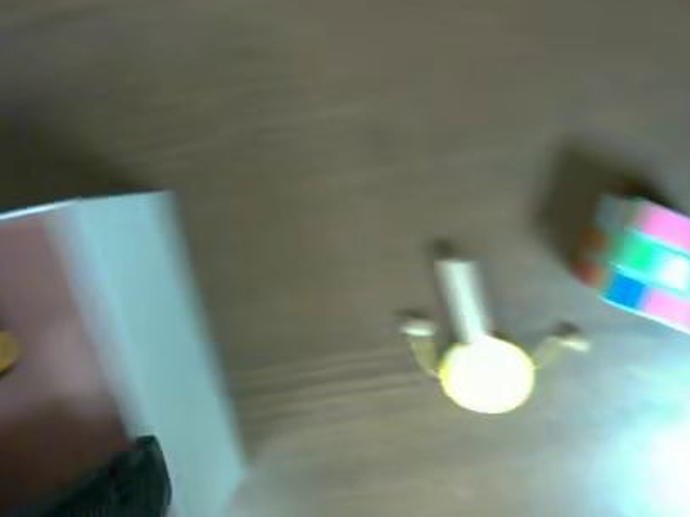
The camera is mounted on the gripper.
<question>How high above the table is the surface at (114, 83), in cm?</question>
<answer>0.0 cm</answer>
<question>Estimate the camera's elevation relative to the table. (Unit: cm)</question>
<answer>33.9 cm</answer>
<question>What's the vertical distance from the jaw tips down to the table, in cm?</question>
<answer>25.2 cm</answer>
